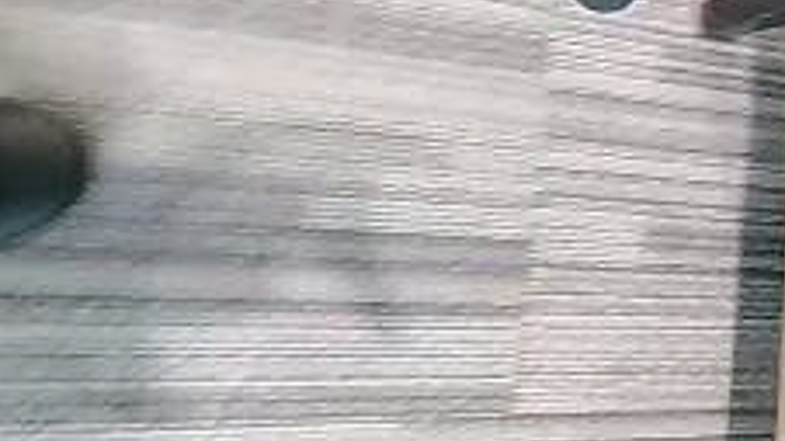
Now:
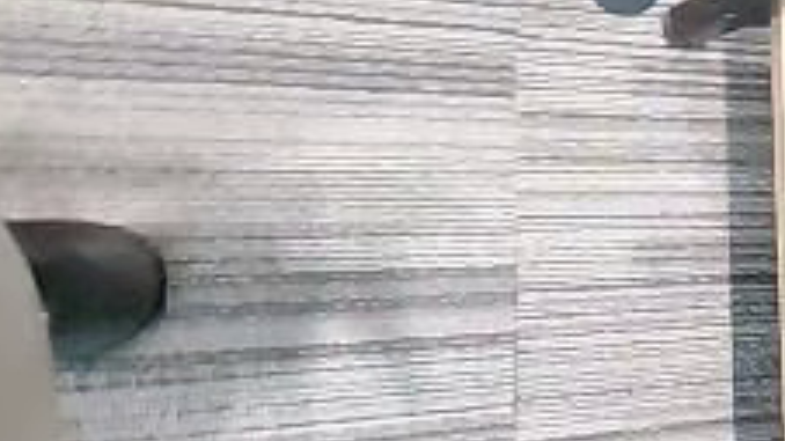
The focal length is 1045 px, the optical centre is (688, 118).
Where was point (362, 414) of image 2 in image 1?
[364, 373]
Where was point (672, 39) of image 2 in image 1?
[705, 31]
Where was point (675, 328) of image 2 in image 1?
[679, 315]
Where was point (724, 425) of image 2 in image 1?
[719, 414]
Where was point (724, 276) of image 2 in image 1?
[732, 268]
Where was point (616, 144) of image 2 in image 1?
[638, 130]
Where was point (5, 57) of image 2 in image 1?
out of view
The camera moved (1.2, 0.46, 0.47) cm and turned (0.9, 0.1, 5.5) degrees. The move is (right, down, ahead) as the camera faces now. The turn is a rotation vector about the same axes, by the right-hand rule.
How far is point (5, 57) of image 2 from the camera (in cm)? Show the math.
In image 1: out of view, so can't triangulate
Depth ≈ 46.3 cm
